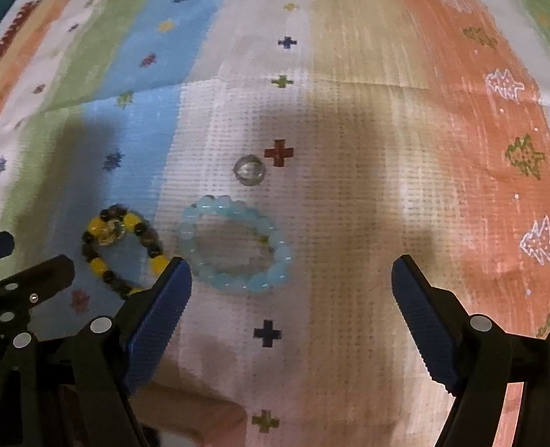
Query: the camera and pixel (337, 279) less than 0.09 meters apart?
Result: No
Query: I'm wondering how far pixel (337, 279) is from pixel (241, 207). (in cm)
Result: 7.4 centimeters
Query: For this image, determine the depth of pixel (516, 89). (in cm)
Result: 19.0 centimeters
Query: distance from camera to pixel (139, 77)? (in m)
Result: 0.254 meters
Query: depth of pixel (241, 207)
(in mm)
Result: 196 millimeters
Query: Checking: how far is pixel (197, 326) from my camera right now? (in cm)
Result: 17.8 centimeters
